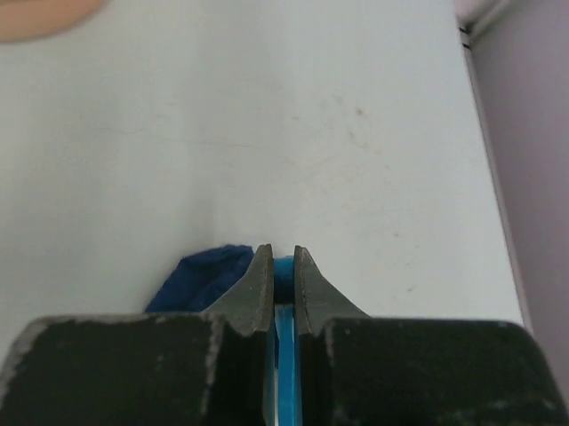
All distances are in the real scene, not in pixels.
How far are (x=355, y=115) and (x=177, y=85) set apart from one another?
16.5cm

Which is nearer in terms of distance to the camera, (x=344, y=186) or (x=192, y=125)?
(x=192, y=125)

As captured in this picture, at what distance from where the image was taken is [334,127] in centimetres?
32.2

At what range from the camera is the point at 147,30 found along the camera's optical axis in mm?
283

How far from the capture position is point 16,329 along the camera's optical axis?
19.2 cm

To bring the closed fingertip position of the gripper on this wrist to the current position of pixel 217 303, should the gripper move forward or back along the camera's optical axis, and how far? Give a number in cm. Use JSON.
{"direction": "back", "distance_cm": 6.2}

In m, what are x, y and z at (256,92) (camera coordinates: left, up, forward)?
(0.028, 0.107, 0.303)

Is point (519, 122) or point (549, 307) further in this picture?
point (519, 122)

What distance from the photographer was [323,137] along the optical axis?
0.31 metres

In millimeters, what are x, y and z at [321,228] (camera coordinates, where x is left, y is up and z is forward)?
(-27, -11, 283)

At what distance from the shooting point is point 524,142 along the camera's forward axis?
43.3 cm

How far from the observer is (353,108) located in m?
0.34

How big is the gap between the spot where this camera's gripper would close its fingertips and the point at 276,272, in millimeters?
38

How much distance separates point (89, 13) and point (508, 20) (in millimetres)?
510

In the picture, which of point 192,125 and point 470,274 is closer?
point 192,125

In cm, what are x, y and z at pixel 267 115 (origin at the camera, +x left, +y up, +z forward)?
(1.8, 8.6, 29.9)

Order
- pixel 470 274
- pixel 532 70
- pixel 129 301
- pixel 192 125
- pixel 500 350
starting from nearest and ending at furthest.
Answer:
pixel 500 350 < pixel 129 301 < pixel 192 125 < pixel 470 274 < pixel 532 70

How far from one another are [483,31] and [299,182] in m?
0.42

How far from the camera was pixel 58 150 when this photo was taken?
9.03 inches

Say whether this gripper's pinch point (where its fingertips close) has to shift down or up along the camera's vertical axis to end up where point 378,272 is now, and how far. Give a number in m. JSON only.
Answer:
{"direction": "down", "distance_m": 0.030}

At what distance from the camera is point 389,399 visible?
3.0cm

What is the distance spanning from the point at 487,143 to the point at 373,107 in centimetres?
19.1

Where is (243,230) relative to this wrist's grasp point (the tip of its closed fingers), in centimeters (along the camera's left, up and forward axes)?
(3.2, 0.6, 10.9)

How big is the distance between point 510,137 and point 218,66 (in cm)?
38.5

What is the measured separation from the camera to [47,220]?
21.4 centimetres

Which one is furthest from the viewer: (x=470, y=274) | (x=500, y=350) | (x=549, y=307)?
(x=549, y=307)

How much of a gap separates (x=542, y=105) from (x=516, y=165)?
76mm
